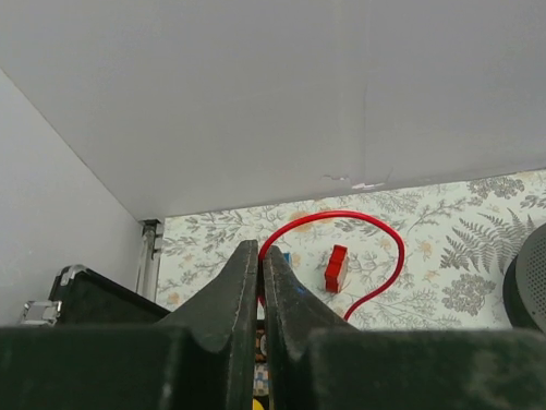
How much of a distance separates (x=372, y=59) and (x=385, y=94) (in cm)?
6.2

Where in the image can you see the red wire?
(383,226)

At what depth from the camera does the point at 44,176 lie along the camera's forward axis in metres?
0.523

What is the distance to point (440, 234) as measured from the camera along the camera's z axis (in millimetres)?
642

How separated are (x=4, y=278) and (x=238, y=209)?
375 mm

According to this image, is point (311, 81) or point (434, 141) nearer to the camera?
point (311, 81)

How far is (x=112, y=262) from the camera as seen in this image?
26.17 inches

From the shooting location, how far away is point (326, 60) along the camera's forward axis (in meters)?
0.500

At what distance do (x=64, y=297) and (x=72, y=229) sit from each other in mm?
172

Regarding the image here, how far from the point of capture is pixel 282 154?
63.5 centimetres

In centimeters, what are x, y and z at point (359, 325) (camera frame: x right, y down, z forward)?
(11.9, 16.6, 59.2)

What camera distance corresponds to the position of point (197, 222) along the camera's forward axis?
2.409ft

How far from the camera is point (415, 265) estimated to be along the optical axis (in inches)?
24.56

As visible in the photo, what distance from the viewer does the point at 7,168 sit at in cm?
46.1

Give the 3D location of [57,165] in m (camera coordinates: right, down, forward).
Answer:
(-0.284, -0.052, 0.554)

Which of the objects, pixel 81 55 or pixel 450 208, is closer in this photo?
pixel 81 55

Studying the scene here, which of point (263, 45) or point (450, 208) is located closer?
point (263, 45)

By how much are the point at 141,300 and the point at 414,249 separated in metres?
0.393
